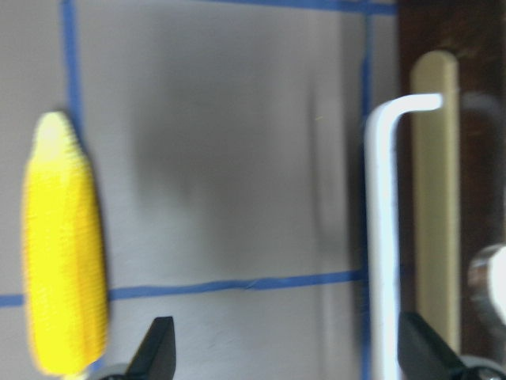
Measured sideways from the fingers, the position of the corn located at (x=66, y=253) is 14.1 cm to the left.
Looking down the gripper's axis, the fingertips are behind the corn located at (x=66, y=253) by 8.8 cm.
